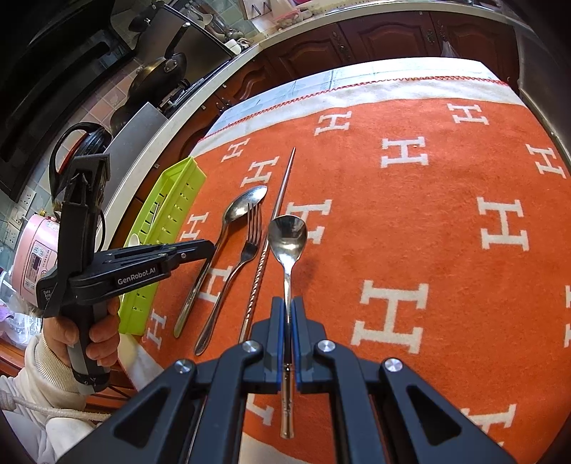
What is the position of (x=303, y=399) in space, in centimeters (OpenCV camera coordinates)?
(1.2, 10.6, 12.4)

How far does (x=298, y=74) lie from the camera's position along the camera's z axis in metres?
0.756

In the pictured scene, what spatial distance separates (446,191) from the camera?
0.448 ft

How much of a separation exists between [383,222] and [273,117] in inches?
11.27

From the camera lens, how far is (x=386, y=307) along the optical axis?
0.128 metres

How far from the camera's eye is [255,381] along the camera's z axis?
2.57 inches

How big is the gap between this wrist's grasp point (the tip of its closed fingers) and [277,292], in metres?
0.047

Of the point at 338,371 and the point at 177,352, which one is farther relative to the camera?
the point at 177,352

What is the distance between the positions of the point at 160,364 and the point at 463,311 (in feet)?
0.998

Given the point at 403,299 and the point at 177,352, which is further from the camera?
the point at 177,352

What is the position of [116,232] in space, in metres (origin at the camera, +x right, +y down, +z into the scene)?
(-0.381, -0.031, 0.381)

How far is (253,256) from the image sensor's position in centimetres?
20.5

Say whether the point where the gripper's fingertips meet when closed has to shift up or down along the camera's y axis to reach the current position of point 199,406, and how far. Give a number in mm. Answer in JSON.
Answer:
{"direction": "down", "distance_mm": 22}

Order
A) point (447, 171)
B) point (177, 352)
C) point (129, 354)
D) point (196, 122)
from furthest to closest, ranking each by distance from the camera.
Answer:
point (196, 122)
point (129, 354)
point (177, 352)
point (447, 171)

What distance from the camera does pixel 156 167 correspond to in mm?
447

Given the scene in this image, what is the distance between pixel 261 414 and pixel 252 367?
10.3 cm

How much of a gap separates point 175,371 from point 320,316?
4.29 inches

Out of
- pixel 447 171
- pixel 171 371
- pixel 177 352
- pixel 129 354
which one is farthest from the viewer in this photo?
pixel 129 354

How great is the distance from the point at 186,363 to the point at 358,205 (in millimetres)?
164

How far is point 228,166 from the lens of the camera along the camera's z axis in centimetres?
32.0

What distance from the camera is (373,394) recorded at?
0.064 m

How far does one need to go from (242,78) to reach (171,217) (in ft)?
2.177

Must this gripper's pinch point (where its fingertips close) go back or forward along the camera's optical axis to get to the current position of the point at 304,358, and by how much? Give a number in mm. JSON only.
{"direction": "back", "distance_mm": 55}

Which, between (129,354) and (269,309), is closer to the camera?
(269,309)

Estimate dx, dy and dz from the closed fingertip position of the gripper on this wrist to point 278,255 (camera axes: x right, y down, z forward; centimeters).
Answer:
(-0.6, -3.0, 1.3)

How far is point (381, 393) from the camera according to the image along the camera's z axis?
0.201 ft

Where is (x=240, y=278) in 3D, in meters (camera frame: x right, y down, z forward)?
(-0.043, 0.030, 0.203)
